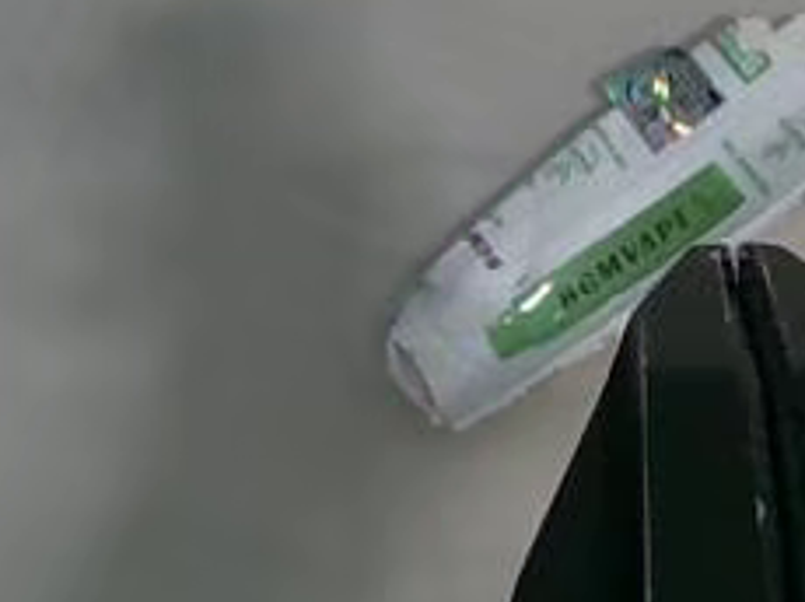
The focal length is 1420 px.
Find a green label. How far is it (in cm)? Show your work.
Pixel: (642, 232)
Opposite edges: (494, 351), (730, 182)
Apparent size = √((730 - 494)² + (351 - 182)²) = 290 px
Physical size ≈ 6.5 cm
Depth = focal length × physical size / apparent size = 1420 × 6.5 / 290 = 31.8 cm
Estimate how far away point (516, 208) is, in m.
0.32
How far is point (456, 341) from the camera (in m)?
0.31
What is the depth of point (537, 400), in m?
0.32
